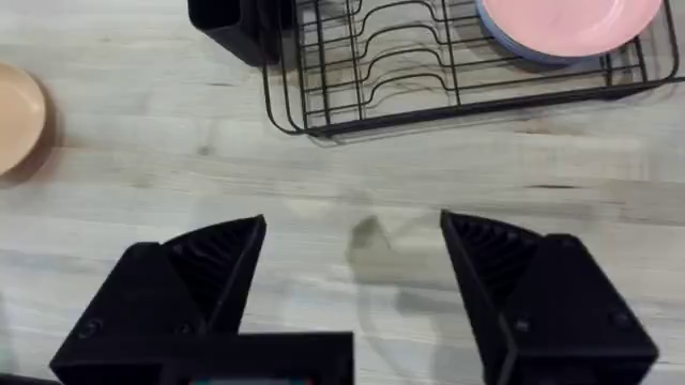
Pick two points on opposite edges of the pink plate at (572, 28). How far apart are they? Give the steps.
True size ≈ 13.1 cm
Edge pixels: (500, 28), (643, 28)
Size in the image = 643 − 500 = 143 px
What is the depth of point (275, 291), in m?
0.457
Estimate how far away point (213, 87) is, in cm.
49.2
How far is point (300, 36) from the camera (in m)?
0.481
